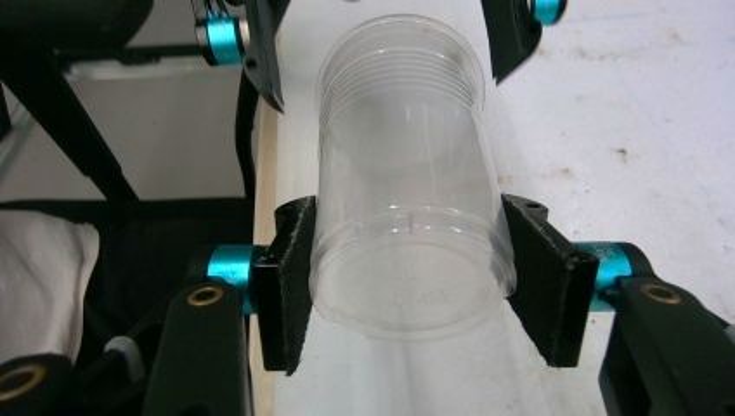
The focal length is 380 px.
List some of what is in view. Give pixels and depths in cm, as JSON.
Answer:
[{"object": "cup", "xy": [403, 156], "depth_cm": 8.8}]

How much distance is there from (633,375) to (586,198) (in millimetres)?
224

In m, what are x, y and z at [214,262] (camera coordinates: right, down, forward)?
(-0.031, 0.011, 0.075)

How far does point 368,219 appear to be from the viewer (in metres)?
0.079

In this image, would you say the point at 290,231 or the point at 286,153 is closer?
the point at 290,231

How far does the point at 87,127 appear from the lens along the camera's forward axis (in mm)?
449

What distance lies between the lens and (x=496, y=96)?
317 millimetres

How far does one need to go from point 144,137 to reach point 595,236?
4.251ft

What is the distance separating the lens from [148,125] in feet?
3.989

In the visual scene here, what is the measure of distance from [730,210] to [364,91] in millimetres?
282

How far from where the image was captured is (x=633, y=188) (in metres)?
0.262

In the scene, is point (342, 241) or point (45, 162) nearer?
point (342, 241)

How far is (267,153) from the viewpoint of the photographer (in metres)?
0.292

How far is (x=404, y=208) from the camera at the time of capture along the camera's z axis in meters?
0.078

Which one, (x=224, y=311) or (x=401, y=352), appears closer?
(x=224, y=311)

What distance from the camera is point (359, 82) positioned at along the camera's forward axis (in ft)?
0.380

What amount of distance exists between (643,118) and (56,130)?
60.5cm

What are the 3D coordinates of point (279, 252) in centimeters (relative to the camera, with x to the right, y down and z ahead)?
(-1.8, 0.9, 7.8)
